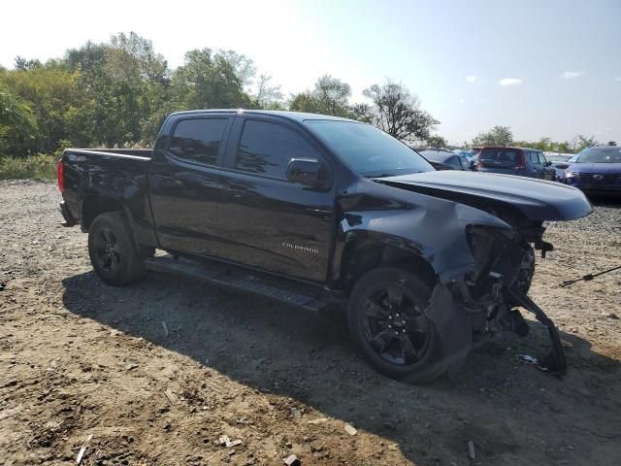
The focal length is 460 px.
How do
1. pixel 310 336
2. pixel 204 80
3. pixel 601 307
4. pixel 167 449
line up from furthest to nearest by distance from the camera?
pixel 204 80, pixel 601 307, pixel 310 336, pixel 167 449

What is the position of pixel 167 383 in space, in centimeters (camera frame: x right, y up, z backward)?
(-102, -108, -329)

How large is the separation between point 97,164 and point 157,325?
81.9 inches

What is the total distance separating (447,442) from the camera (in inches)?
106

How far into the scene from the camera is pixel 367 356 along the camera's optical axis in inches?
137

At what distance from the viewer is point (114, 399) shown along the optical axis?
10.0 feet

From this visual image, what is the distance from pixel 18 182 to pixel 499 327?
16.7 metres

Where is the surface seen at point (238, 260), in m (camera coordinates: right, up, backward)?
(-0.66, -0.25, -4.21)

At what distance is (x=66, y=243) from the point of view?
7090 mm

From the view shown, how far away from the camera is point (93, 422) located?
281cm

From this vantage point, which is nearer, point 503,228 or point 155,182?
point 503,228

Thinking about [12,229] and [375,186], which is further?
[12,229]

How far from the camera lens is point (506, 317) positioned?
3418mm

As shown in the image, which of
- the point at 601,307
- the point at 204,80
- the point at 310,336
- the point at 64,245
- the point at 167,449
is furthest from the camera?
the point at 204,80

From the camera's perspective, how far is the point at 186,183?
4.45 metres

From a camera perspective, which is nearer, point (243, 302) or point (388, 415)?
point (388, 415)

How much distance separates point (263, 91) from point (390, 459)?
148 ft

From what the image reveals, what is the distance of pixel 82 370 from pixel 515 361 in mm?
3349

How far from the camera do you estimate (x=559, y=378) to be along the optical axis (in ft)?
11.3

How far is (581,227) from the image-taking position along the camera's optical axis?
9.33m

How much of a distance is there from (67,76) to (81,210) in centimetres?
3291

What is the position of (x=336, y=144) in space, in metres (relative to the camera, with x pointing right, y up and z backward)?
(0.21, 0.74, -3.82)

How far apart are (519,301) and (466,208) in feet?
2.72
